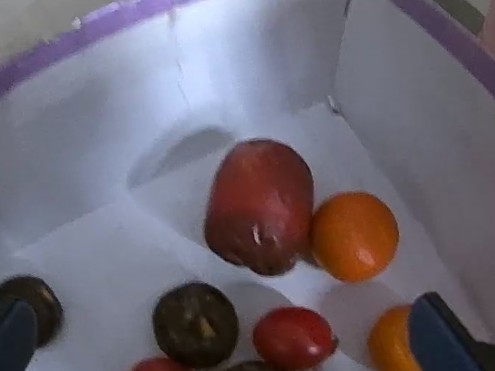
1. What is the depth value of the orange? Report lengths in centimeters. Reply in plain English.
Estimated at 21.3 cm.
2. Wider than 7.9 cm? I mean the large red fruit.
no
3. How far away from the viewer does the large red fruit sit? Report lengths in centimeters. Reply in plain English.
Approximately 21.3 cm.
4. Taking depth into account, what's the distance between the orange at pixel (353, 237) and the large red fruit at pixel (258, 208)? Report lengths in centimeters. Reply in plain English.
Just about 4.9 cm.
